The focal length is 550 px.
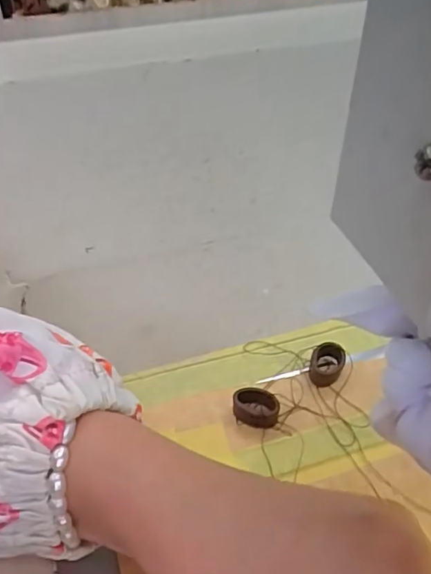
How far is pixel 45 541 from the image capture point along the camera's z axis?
16.8cm

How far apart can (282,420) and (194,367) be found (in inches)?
1.97

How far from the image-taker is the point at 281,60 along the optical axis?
0.595 meters

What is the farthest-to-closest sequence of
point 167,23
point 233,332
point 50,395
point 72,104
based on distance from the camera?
point 167,23 → point 72,104 → point 233,332 → point 50,395

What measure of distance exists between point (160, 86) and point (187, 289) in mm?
317

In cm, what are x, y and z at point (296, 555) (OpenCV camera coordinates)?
(2.1, 6.8, 13.6)

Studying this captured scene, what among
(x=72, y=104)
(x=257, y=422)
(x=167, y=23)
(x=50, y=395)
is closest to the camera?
(x=50, y=395)

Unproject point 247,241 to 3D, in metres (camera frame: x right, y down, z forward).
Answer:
(0.020, -0.028, 0.342)

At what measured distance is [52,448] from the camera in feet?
0.525

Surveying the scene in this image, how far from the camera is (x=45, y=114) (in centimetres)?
53.5

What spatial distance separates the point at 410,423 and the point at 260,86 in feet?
1.604

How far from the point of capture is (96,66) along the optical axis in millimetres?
533

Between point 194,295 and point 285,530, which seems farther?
point 194,295

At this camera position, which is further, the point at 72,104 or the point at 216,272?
the point at 72,104

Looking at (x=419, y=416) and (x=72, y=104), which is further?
(x=72, y=104)

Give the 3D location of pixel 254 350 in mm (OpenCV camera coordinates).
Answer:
(19, 32, 273)

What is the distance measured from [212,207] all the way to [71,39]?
0.349 meters

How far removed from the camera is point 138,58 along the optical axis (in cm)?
55.1

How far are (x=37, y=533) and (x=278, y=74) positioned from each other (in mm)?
537

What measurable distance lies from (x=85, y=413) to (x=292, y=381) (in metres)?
0.116

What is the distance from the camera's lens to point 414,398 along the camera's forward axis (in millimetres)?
150

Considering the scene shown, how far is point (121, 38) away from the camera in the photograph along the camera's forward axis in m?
0.597

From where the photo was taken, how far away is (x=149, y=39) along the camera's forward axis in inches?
23.61
